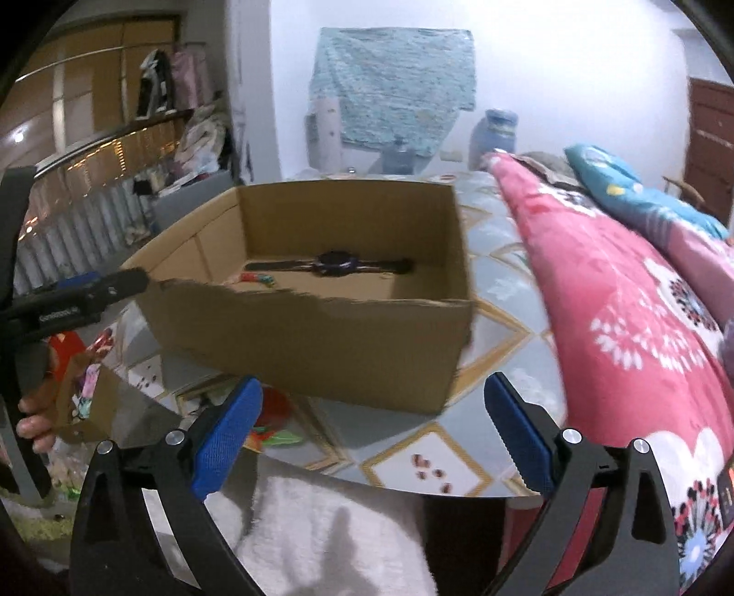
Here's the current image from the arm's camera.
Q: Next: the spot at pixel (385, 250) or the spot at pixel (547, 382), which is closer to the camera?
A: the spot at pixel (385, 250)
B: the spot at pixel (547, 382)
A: B
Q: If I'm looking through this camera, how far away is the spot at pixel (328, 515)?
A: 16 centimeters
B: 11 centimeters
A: A
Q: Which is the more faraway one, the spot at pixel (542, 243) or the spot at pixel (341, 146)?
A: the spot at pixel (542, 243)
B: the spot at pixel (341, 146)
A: B
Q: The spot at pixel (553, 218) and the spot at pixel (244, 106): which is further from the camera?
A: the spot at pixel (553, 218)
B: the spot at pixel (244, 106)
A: B
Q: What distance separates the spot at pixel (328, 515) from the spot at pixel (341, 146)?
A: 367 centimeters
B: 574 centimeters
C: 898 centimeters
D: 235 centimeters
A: D
